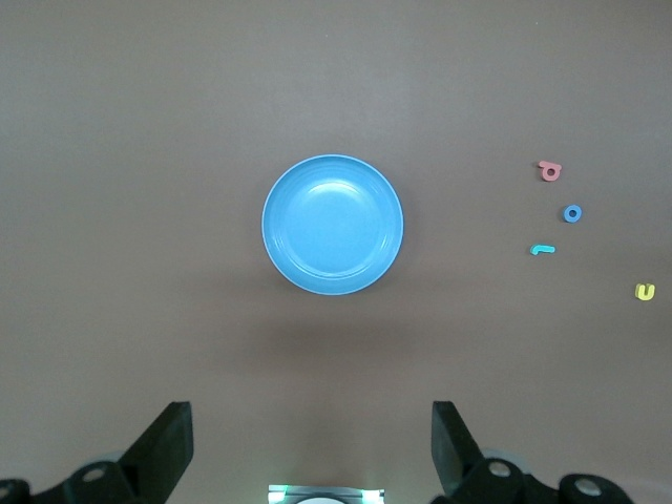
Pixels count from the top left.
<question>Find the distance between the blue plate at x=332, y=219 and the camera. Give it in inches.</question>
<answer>23.1in</answer>
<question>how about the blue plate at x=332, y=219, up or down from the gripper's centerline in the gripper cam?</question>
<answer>up</answer>
